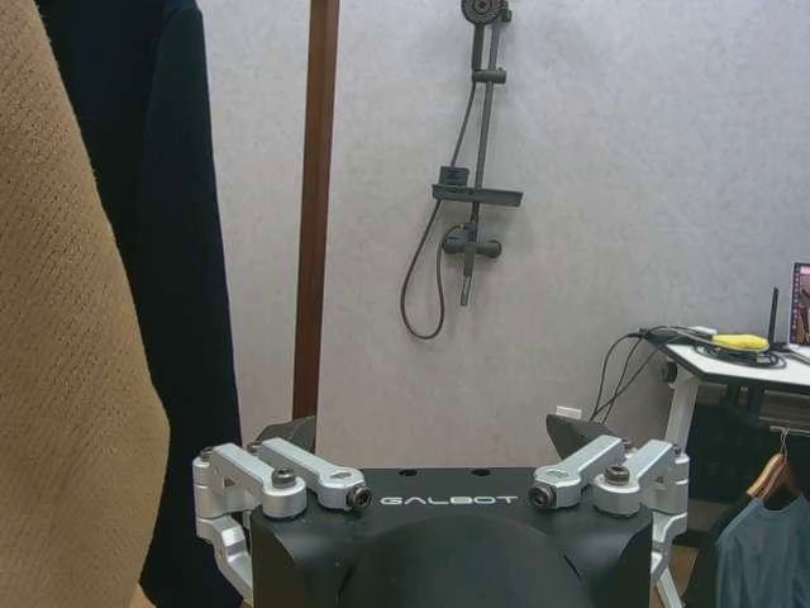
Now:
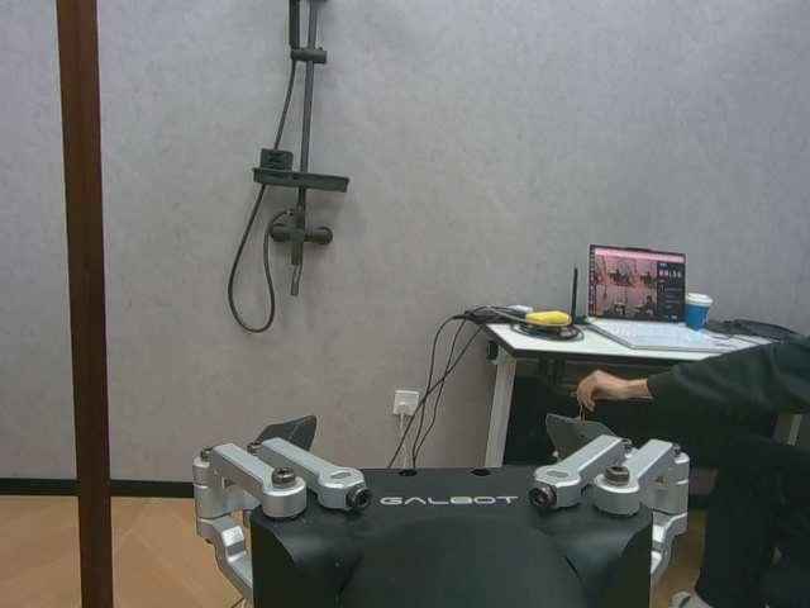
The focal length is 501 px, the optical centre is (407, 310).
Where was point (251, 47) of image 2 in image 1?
[434, 73]
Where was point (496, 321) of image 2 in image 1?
[676, 341]
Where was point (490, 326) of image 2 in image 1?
[670, 346]
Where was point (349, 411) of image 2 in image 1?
[509, 422]
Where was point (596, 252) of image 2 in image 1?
[802, 271]
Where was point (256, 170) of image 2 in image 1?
[434, 186]
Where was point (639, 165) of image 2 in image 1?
out of view
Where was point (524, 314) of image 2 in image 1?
[710, 336]
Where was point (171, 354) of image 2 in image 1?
[347, 354]
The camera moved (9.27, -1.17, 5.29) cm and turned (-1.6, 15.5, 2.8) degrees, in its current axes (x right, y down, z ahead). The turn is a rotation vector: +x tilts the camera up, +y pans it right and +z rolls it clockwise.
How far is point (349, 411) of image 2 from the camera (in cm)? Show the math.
Match in image 1: (509, 422)
Lens distortion: small
Corrected for the turn = (509, 422) rotated by (1.6, -15.5, -2.8) degrees = (377, 404)
Disparity in x = 377 - 349 = 28 px
Pixels from centre = 377 - 407 = -30 px
Depth = (focal length * move right - pixels from centre * move ahead) / disparity = (501 * 9.27 - (-30) * 5.29) / 28 = (4644.27 - (-158.7)) / 28 = 4802.97 / 28 = 171.5 cm
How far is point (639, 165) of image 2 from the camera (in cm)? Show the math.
Match in image 1: out of view, so can't triangulate
Estimated depth: about 168.5 cm
